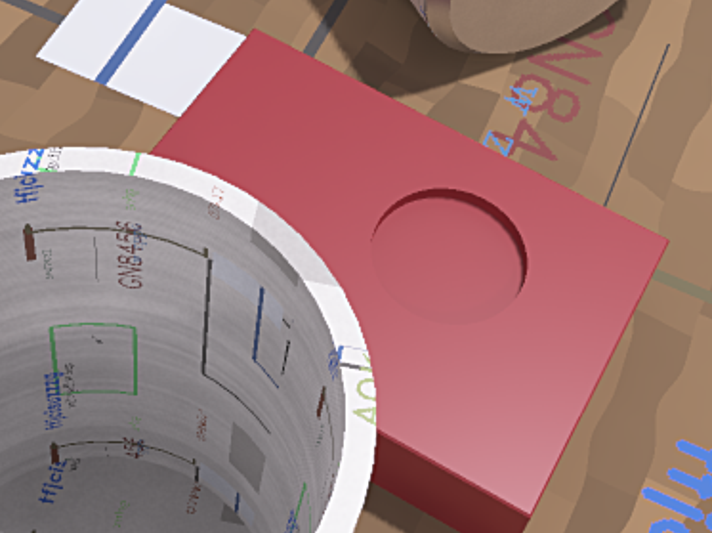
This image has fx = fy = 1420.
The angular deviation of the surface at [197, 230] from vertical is 1 degree.
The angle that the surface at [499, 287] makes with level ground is 0 degrees.
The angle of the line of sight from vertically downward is 31 degrees.
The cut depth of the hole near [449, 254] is 4 mm.
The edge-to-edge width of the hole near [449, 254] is 33 mm.
